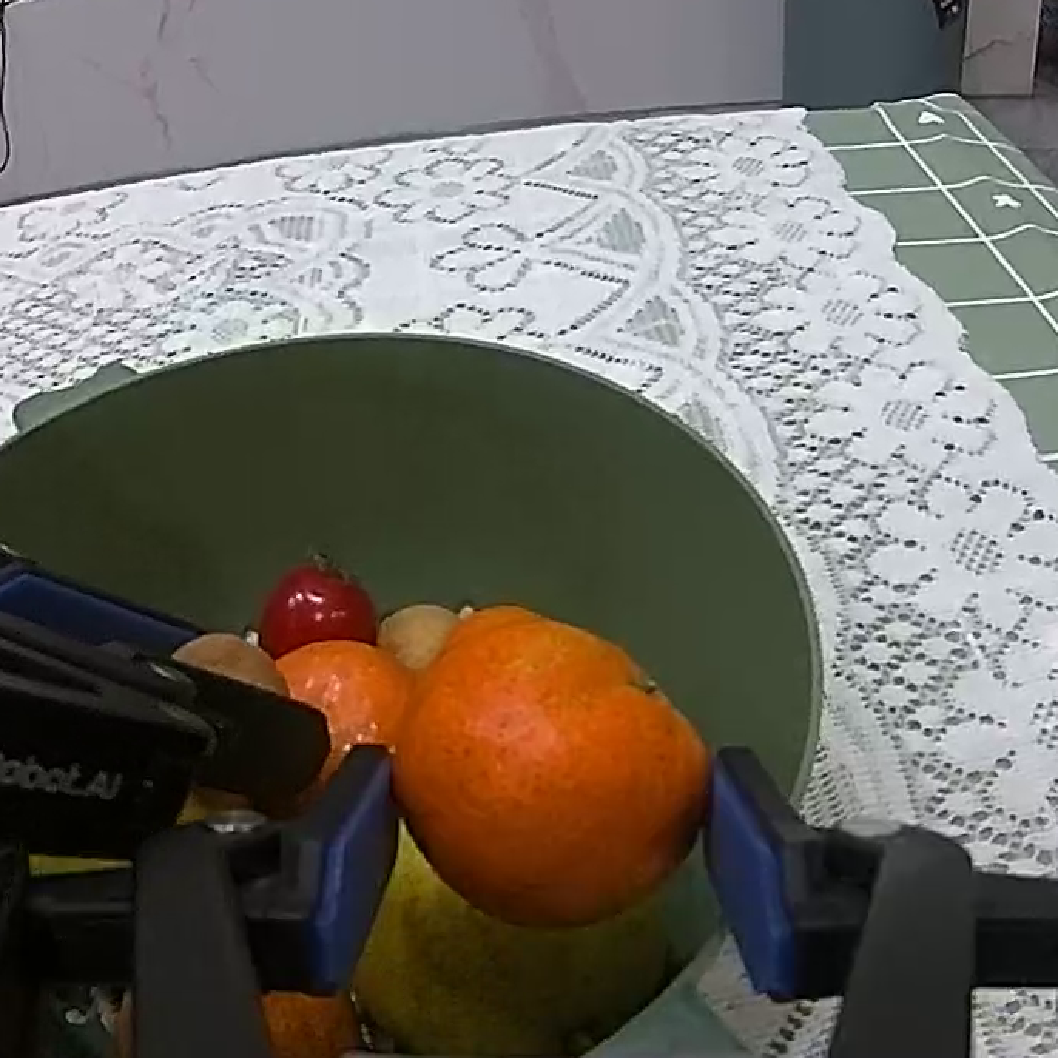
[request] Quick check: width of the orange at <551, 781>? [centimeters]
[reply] About 4.0 centimeters.
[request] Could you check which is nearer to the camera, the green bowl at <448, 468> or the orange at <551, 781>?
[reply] I'd say the orange.
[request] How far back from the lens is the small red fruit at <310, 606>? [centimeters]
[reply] It's about 27.7 centimeters away.
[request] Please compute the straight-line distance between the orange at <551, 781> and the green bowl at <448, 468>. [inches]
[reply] Around 6.2 inches.
